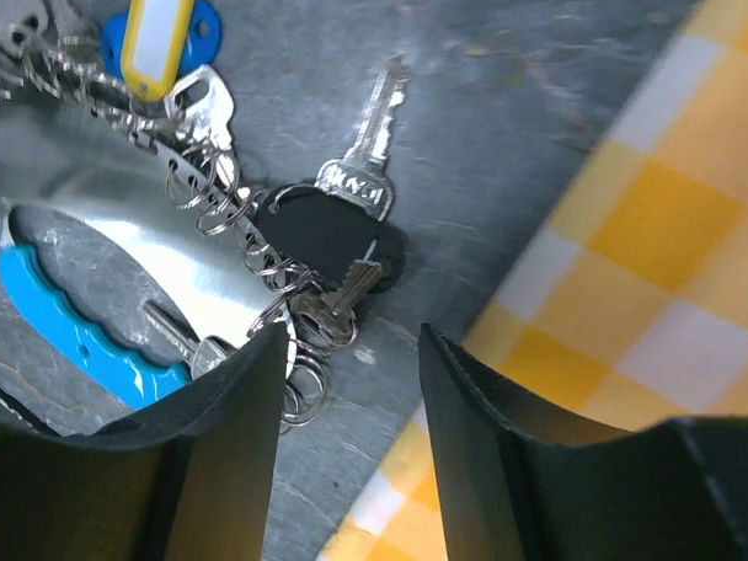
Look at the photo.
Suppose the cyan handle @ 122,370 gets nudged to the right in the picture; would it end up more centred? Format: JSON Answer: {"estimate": "yes"}
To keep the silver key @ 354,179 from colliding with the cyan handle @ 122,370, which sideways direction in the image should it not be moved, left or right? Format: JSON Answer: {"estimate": "left"}
